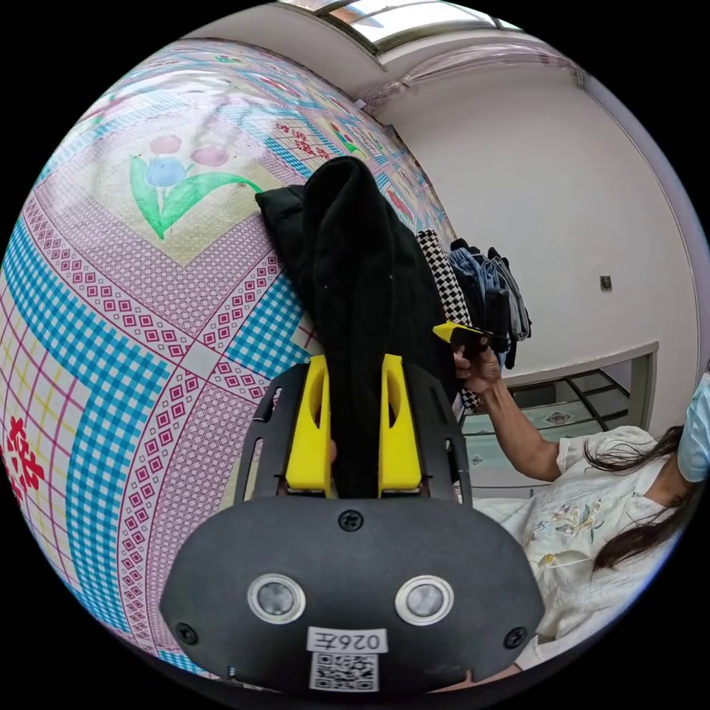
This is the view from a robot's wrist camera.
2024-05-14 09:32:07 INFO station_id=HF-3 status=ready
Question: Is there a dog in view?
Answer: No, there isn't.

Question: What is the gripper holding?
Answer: A piece of black fabric.

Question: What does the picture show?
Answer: A fisheye view shows a black and yellow gripper with dark fabric between its jaws, beside a colorful patterned covering and a person in a white top and face mask.

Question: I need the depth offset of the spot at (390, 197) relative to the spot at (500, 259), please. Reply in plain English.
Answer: That's about -17.3 centimetres.

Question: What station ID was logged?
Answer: The logged station ID is HF-3.

